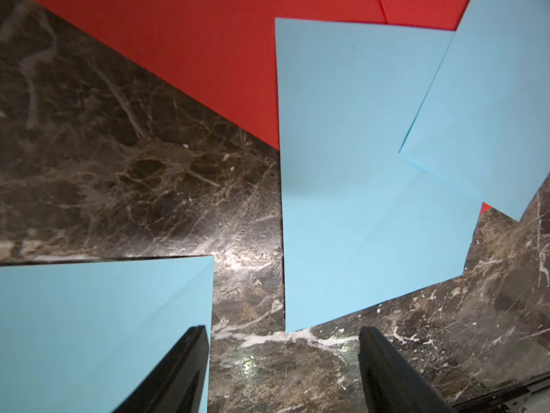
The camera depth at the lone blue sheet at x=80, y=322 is 12.7cm.
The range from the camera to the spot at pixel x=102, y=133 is 10.5cm.
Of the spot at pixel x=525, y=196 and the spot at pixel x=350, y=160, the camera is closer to the spot at pixel x=350, y=160.
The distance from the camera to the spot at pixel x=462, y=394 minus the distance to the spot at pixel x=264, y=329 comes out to 15.4cm.
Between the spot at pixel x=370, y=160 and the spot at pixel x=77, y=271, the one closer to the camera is the spot at pixel x=77, y=271.
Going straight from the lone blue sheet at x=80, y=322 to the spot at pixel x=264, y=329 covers 10.8cm.
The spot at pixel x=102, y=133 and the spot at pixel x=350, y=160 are 13.1cm apart.
